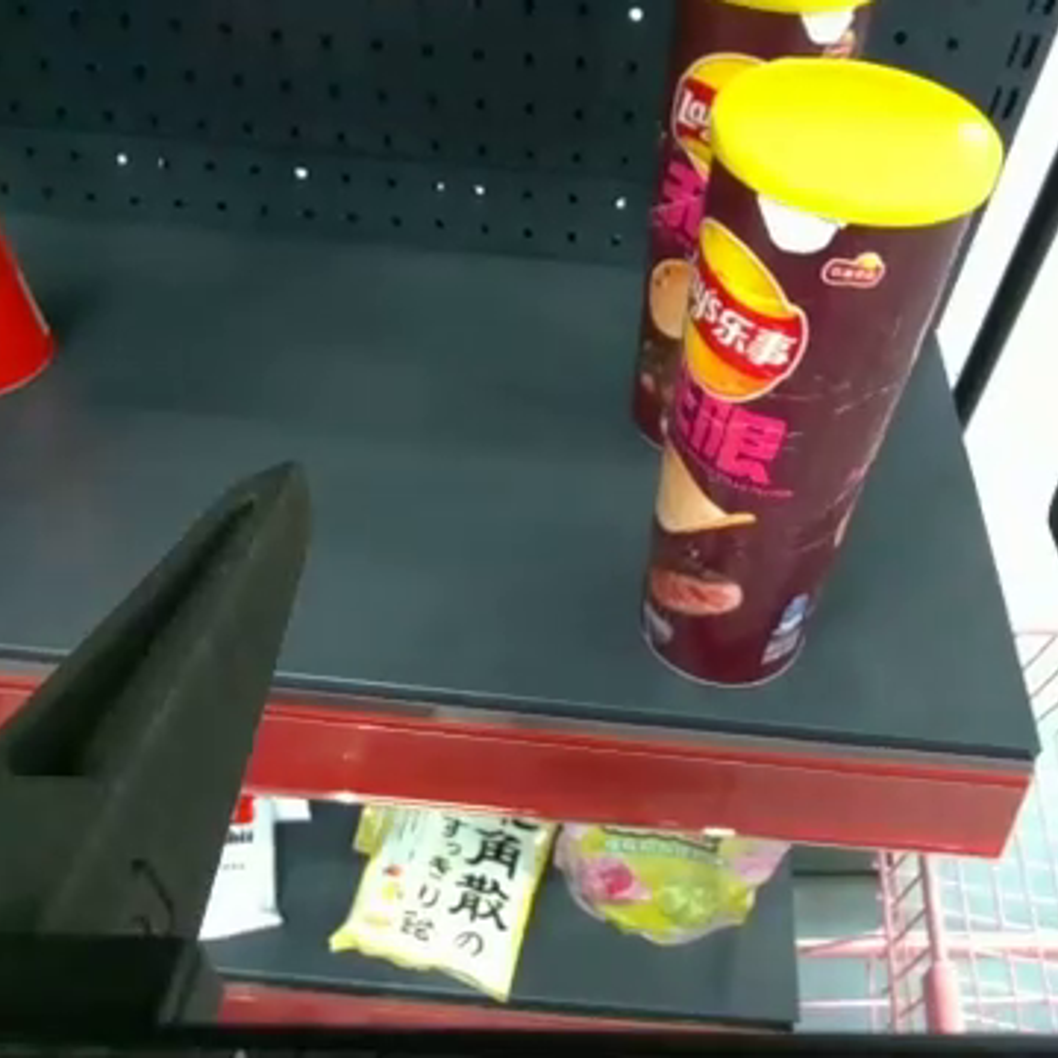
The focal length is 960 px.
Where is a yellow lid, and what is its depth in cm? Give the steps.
Location: (856, 142)
Edges: (713, 118), (1000, 166)
Size in the image = sqrt((1000 - 713)^2 + (166 - 118)^2) = 291 px
Actual size ≈ 6.5 cm
Depth = focal length * actual size / size in the image = 960 * 6.5 / 291 = 21.4 cm
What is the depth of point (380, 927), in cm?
68.2
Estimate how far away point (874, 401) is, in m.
0.252
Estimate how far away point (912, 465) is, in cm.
44.8
